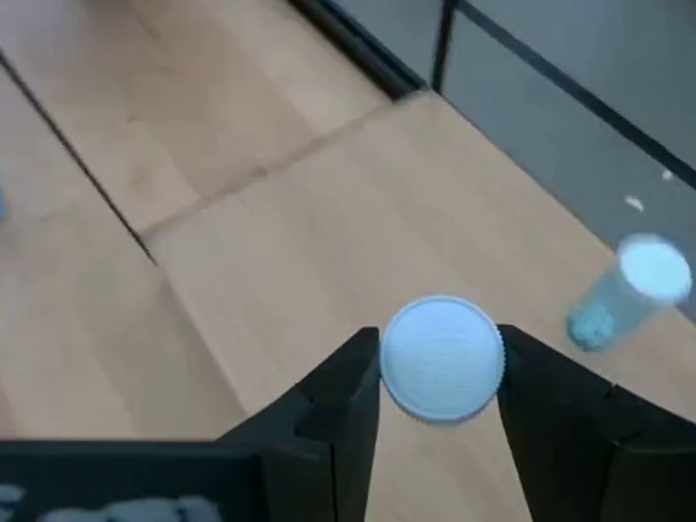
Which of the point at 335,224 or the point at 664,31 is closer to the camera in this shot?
the point at 335,224

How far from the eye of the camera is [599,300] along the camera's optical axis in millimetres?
188

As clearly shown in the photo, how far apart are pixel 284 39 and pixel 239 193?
20.2cm

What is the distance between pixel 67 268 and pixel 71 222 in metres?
0.035

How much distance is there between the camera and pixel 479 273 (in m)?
0.233

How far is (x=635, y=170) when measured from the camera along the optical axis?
53.38 inches

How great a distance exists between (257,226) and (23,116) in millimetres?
236

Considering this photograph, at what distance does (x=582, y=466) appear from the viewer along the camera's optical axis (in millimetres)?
62

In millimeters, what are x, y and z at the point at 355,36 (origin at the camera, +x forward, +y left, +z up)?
(370, -7, 176)

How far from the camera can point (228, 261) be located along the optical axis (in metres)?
0.243

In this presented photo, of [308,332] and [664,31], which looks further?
[664,31]

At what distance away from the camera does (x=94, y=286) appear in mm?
291

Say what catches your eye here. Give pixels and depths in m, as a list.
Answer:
- small white-capped bottle [441, 357]: 0.096 m

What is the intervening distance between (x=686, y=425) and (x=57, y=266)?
327mm

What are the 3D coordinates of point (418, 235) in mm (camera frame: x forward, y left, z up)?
(246, -37, 13)

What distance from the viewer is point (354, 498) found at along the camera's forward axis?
73 millimetres

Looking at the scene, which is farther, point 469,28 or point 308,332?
point 469,28

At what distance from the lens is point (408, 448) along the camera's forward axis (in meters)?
0.194
